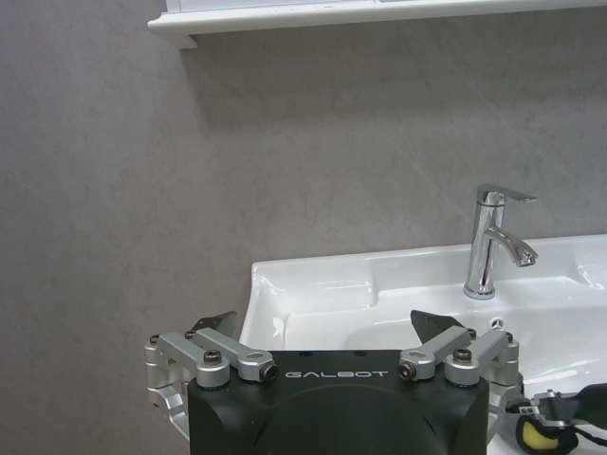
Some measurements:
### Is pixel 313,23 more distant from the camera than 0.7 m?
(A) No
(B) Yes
(A) No

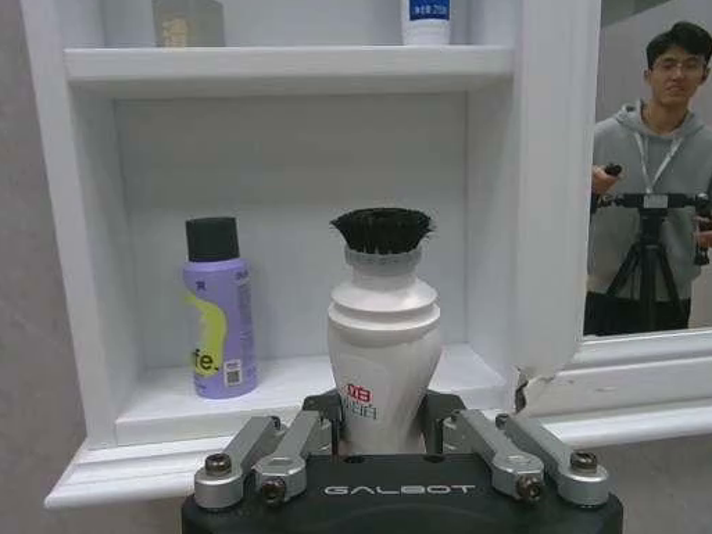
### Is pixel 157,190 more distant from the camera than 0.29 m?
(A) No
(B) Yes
(B) Yes

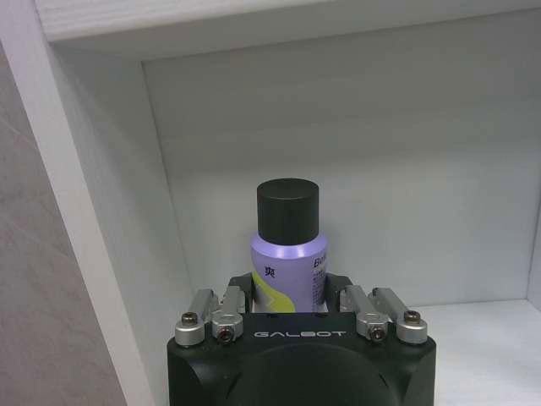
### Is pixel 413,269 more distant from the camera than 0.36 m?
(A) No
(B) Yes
(A) No

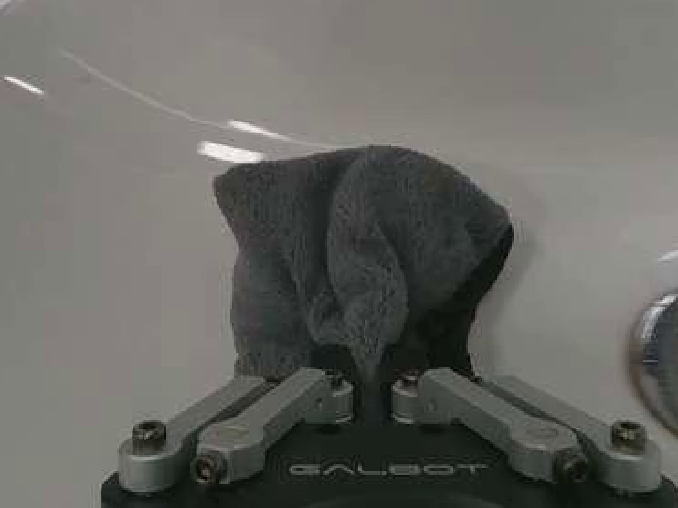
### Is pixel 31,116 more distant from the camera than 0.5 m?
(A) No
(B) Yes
(A) No

